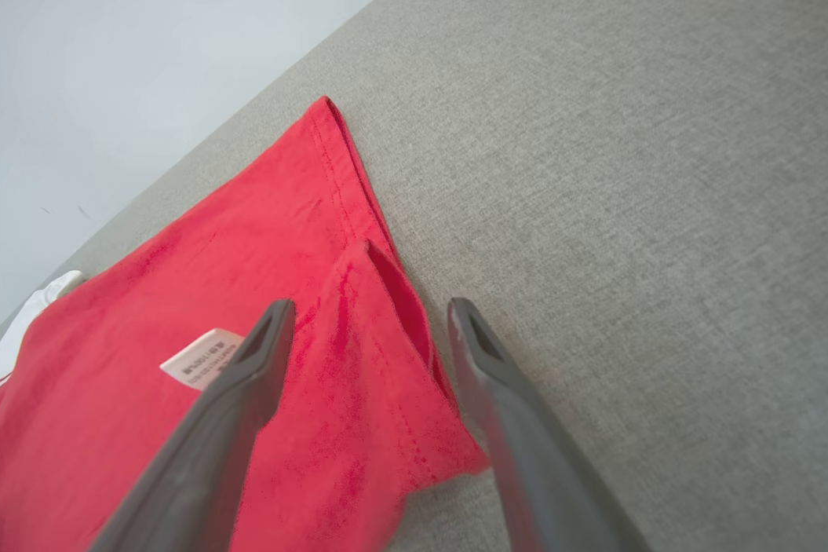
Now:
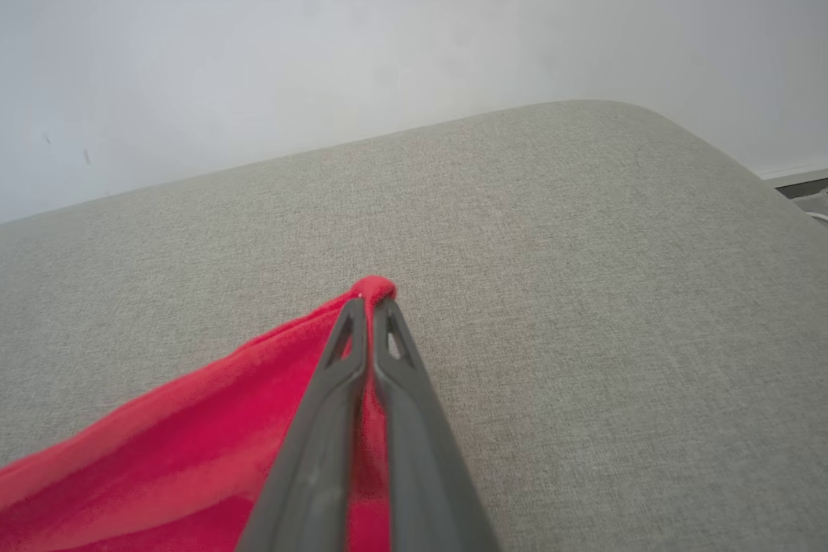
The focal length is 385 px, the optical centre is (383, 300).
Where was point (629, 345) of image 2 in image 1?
[499, 66]
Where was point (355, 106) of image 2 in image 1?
[270, 58]
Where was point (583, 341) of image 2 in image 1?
[462, 84]
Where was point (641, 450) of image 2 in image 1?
[516, 121]
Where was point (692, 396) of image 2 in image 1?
[553, 68]
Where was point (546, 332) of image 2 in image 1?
[433, 96]
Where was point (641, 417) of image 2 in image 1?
[513, 102]
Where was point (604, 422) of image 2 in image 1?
[485, 122]
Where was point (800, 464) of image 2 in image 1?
[653, 60]
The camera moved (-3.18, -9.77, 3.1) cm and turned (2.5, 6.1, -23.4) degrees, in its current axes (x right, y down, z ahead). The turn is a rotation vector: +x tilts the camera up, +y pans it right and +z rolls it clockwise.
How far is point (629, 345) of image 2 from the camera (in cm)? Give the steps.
Same point in image 1: (499, 66)
Lens distortion: small
With the camera's turn undone = (499, 66) rotated by (-2.5, -6.1, 23.4) degrees = (529, 149)
Disparity in y = 149 - 345 = -196 px
Pixels from centre = 149 - 300 = -151 px
Depth = (focal length × move down - pixels from centre × move ahead) / disparity = (385 × (-9.77) - (-151) × 3.1) / (-196) = (-3761.45 - (-468.1)) / (-196) = -3293.35 / (-196) = 16.8 cm
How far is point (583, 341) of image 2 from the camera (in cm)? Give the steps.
Same point in image 1: (462, 84)
Lens distortion: small
With the camera's turn undone = (462, 84) rotated by (-2.5, -6.1, 23.4) degrees = (492, 149)
Disparity in y = 149 - 341 = -192 px
Pixels from centre = 149 - 300 = -151 px
Depth = (focal length × move down - pixels from centre × move ahead) / disparity = (385 × (-9.77) - (-151) × 3.1) / (-192) = (-3761.45 - (-468.1)) / (-192) = -3293.35 / (-192) = 17.2 cm
